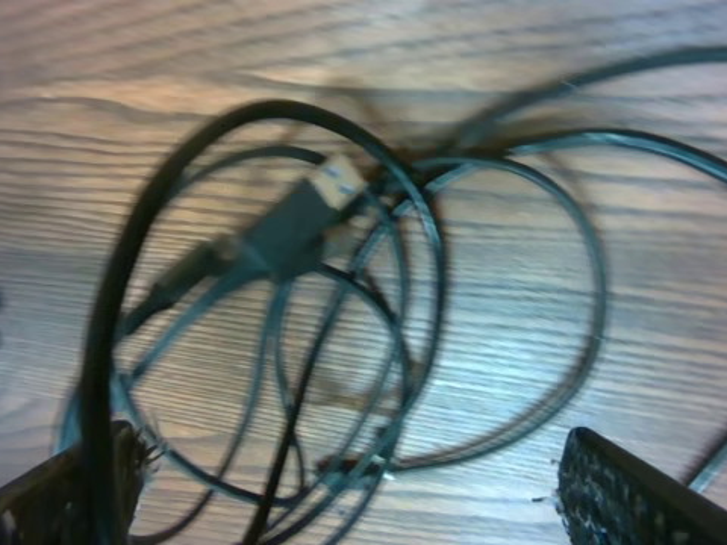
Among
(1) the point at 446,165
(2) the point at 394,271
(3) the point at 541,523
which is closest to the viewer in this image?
(1) the point at 446,165

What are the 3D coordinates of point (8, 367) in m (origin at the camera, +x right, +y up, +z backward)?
(-0.197, -0.053, -0.269)

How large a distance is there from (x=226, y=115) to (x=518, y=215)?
0.10 m

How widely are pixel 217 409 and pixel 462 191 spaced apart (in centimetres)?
15.6

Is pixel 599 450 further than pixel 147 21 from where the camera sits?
No

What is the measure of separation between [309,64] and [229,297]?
9.9cm

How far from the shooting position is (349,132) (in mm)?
158

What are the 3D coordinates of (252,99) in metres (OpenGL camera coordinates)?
(-0.038, 0.060, -0.168)

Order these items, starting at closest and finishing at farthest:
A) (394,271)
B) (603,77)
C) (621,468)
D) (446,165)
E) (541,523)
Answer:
(621,468) → (603,77) → (446,165) → (394,271) → (541,523)

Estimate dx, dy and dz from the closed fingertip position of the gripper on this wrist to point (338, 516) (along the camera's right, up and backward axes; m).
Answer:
(-0.011, -0.086, -0.146)

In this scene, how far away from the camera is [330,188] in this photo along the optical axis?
16.8cm

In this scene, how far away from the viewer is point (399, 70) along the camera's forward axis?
15.1 cm

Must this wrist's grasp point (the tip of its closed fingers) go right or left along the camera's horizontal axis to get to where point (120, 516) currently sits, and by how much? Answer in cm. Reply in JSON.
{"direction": "left", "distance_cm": 4.0}

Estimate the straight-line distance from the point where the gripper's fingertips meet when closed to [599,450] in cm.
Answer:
4.3

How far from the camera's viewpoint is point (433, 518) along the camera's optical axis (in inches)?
8.76

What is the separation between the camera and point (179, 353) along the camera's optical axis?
0.744 ft

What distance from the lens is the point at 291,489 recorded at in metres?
0.24

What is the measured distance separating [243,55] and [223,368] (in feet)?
0.44

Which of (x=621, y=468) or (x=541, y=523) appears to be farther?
(x=541, y=523)

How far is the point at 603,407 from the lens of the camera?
17.7 cm

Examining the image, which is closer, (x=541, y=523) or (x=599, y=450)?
(x=599, y=450)

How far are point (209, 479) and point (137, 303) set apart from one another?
102 mm

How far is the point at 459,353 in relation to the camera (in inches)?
7.28

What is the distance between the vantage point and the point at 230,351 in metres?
0.22

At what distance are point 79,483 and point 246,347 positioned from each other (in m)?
0.14

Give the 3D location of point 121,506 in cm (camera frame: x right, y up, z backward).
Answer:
(-4.0, -3.9, -8.1)

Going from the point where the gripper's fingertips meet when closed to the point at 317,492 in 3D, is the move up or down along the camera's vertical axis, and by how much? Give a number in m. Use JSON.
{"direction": "down", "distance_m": 0.072}
